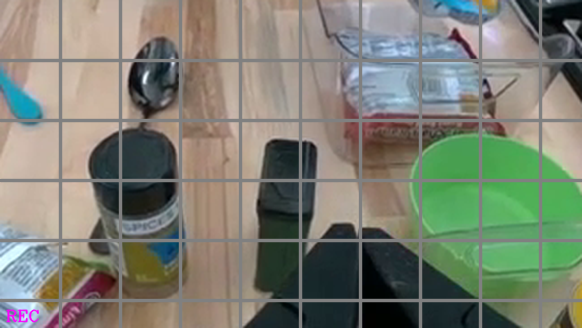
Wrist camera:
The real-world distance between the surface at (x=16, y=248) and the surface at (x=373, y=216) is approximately 231 mm.
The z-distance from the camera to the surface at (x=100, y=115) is 473 mm.
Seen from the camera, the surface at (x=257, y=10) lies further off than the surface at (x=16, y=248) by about 266 mm.
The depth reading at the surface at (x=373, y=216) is 420 mm.
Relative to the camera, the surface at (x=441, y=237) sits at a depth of 348 mm.
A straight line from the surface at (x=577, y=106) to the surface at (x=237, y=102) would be 306 mm long.
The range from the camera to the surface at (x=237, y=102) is 495 mm.
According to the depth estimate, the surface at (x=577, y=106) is 519 mm from the camera.
